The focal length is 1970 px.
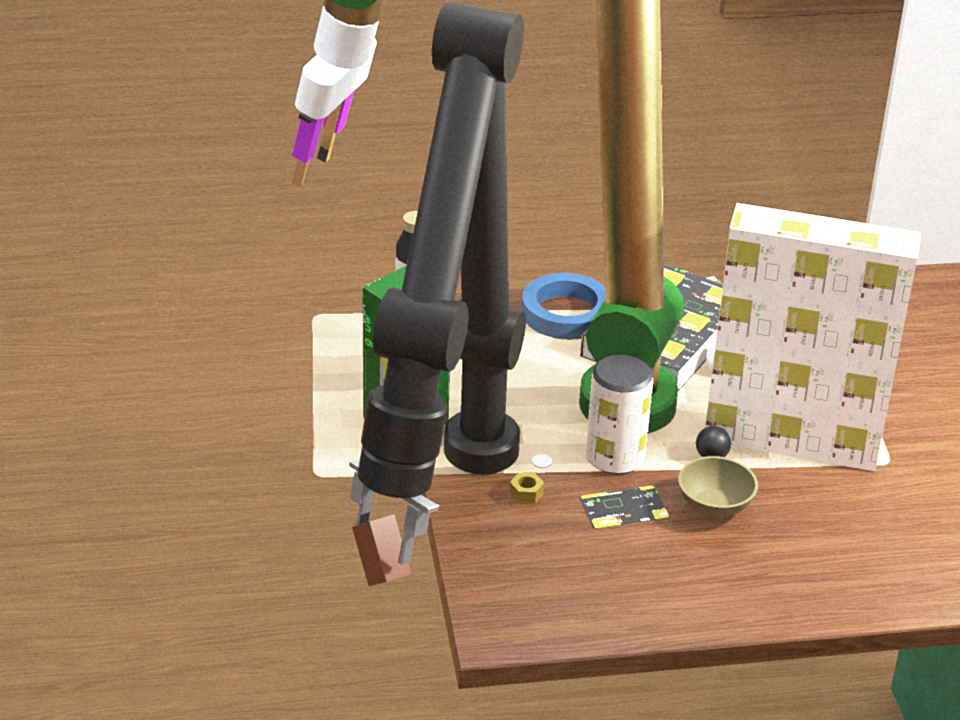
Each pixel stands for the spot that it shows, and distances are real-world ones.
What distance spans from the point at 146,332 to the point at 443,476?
1.686 meters

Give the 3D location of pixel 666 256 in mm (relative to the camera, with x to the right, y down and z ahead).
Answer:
(381, -211, 4017)

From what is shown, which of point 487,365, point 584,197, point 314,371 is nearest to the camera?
point 487,365

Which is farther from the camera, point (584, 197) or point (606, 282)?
point (584, 197)

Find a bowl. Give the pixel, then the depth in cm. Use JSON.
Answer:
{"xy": [717, 486], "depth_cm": 217.2}

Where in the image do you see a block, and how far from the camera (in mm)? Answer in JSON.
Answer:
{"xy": [380, 550], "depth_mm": 1865}

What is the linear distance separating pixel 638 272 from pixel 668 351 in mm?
207

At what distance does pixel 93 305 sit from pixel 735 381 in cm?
193.2

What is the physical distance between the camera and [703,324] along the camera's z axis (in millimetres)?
2371

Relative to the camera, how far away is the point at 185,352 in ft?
12.138

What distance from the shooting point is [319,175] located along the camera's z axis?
4229 millimetres

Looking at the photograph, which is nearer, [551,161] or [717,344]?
[717,344]

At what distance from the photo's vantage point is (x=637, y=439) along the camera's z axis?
85.28 inches

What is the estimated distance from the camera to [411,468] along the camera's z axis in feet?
5.960

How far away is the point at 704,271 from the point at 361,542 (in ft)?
7.229

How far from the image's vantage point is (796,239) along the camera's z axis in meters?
2.061

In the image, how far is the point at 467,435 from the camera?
7.137ft

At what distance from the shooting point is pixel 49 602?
314.8 cm

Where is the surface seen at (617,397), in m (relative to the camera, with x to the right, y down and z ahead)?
(0.148, 0.040, 2.124)
